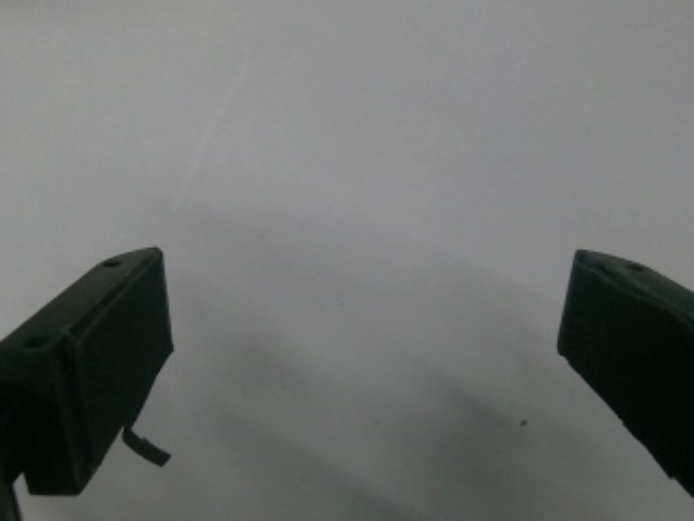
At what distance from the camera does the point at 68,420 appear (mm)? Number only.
61

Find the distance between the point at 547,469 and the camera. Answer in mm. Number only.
111

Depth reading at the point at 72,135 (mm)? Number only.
146

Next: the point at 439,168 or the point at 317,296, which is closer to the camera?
point at 317,296

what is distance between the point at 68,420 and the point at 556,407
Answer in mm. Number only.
108

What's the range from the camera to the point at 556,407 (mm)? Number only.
119

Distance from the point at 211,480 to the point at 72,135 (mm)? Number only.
114

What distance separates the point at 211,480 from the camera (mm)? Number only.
102

